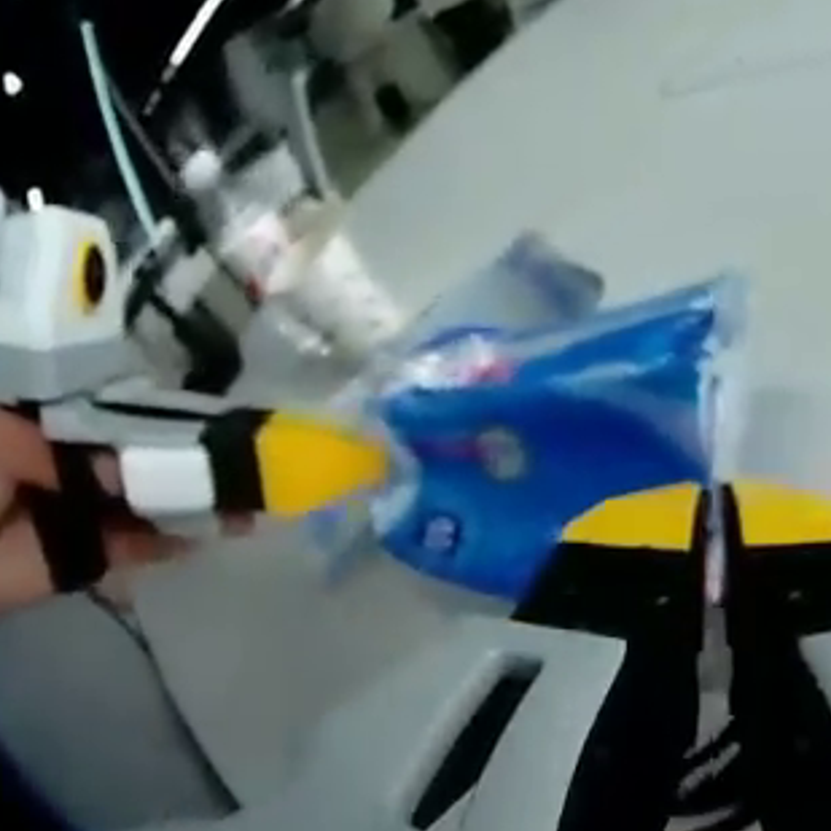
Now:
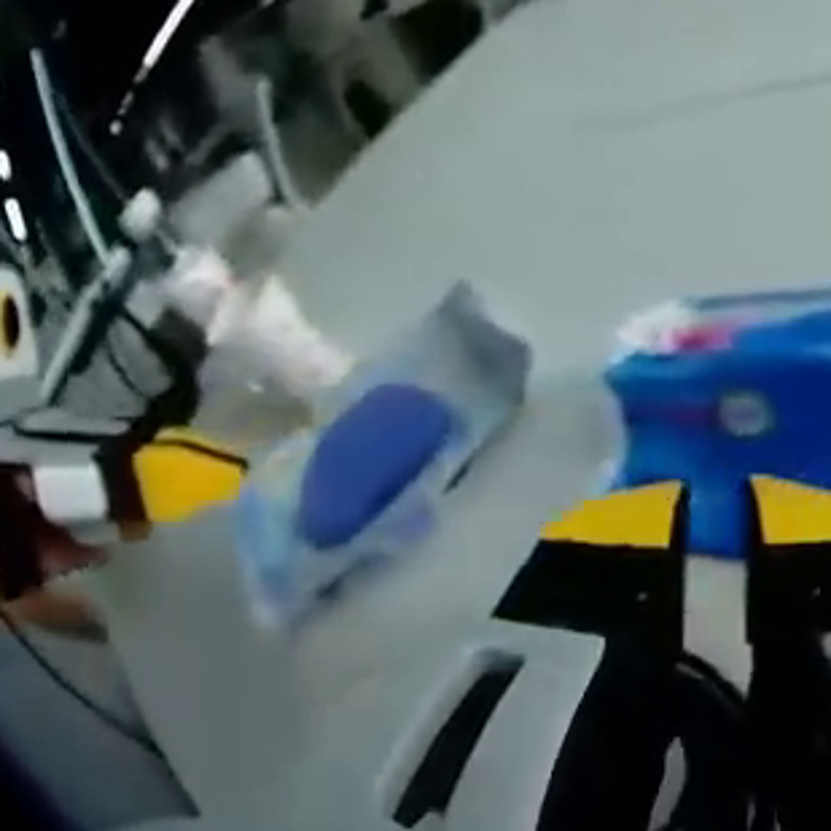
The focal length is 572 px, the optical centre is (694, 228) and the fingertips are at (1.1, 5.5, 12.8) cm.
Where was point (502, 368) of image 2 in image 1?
[578, 303]
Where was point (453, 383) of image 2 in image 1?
[524, 321]
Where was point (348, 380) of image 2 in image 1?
[409, 329]
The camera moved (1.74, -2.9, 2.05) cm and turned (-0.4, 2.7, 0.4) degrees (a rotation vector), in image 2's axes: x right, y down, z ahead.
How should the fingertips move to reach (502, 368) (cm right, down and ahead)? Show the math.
Same point in image 1: (578, 303)
Lens distortion: too large to triangulate
Depth by eye ≈ 23.6 cm
Right of the camera ≈ -8.4 cm
Down from the camera ≈ 6.2 cm
Offset = (right, down, depth) - fingertips = (-8.4, 6.2, 23.6) - (1.1, 5.5, 12.8) = (-9.5, 0.7, 10.8) cm
Is that point where the fingertips would close? no
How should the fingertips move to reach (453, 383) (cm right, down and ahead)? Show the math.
Same point in image 1: (524, 321)
Lens distortion: too large to triangulate
Depth by eye ≈ 25.0 cm
Right of the camera ≈ -11.6 cm
Down from the camera ≈ 7.5 cm
Offset = (right, down, depth) - fingertips = (-11.6, 7.5, 25.0) - (1.1, 5.5, 12.8) = (-12.7, 2.0, 12.2) cm
Is that point where the fingertips would close? no
